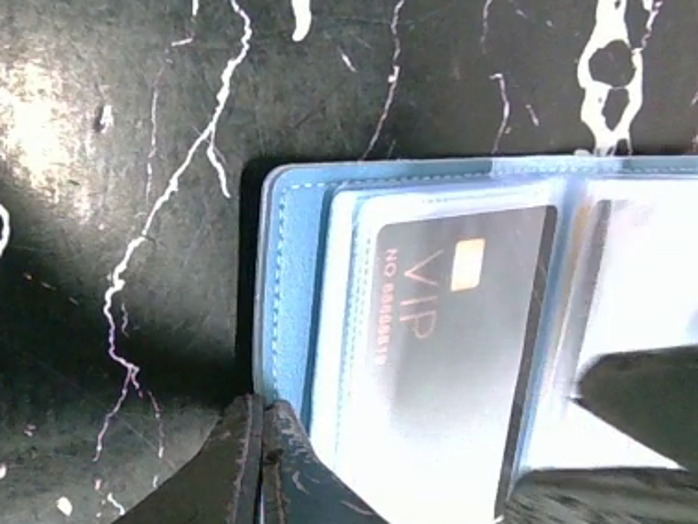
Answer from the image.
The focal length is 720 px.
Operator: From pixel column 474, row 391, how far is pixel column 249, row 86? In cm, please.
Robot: 9.1 cm.
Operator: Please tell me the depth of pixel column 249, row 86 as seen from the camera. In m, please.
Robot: 0.134 m.
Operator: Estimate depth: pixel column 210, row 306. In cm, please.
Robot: 14.1 cm.
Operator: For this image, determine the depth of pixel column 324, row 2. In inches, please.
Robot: 5.5 in.
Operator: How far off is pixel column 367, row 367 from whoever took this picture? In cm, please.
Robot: 15.6 cm.
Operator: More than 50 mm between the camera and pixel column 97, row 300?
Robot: Yes.
